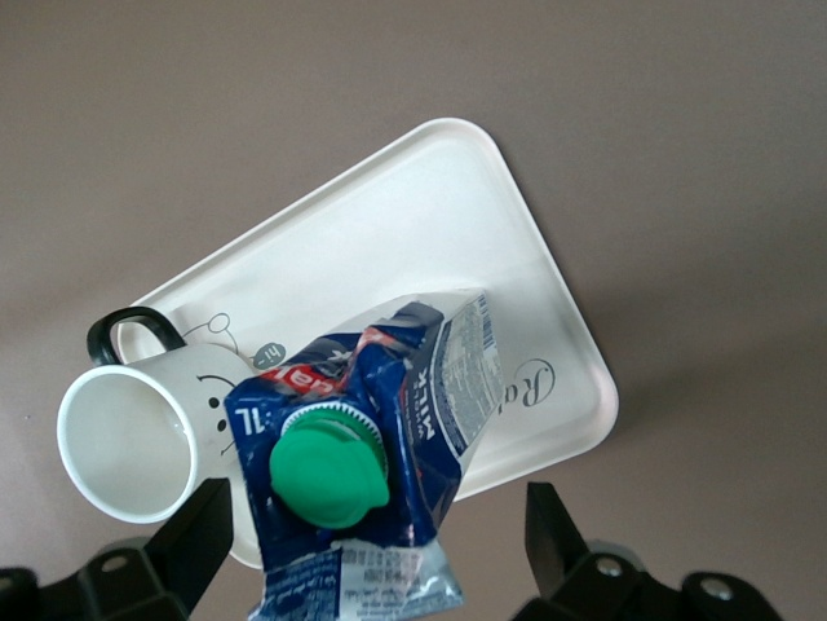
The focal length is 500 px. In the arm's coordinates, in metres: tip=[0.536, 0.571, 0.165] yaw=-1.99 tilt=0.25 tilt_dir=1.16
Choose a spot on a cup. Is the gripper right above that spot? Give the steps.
Cup: at (145, 432)
Spot straight below the gripper: (383, 494)
Offset right in the picture ≈ -0.209 m
Offset up in the picture ≈ -0.039 m (measured parallel to the ground, though from here the point appears above the landing spot)
Picture right, in the arm's axes = (cos(yaw), sin(yaw)) = (cos(-1.99), sin(-1.99)) = (-0.407, -0.913)
Picture up, in the arm's axes = (-sin(yaw), cos(yaw)) = (0.913, -0.407)
Move = offset right · picture right + offset up · picture up = -0.209 · (-0.407, -0.913) + (-0.039) · (0.913, -0.407) = (0.049, 0.207) m
New position = tip + move = (0.536, 0.571) + (0.049, 0.207) = (0.585, 0.778) m
Length of the move = √(0.049² + 0.207²) = 0.213 m
Lined up (within 0.02 m)? 0.213 ≥ 0.02, so no
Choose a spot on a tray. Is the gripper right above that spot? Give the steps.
Tray: at (429, 216)
Spot straight below the gripper: (383, 494)
Offset right in the picture ≈ -0.020 m (measured parallel to the ground, though from here the point appears right of the landing spot)
Offset up in the picture ≈ 0.101 m
Picture right, in the arm's axes = (cos(yaw), sin(yaw)) = (cos(-1.99), sin(-1.99)) = (-0.407, -0.913)
Picture up, in the arm's axes = (-sin(yaw), cos(yaw)) = (0.913, -0.407)
Move = offset right · picture right + offset up · picture up = -0.020 · (-0.407, -0.913) + 0.101 · (0.913, -0.407) = (0.100, -0.023) m
New position = tip + move = (0.536, 0.571) + (0.100, -0.023) = (0.636, 0.548) m
Length of the move = √(0.100² + (-0.023)²) = 0.103 m
Lined up (within 0.02 m)? 0.103 ≥ 0.02, so no
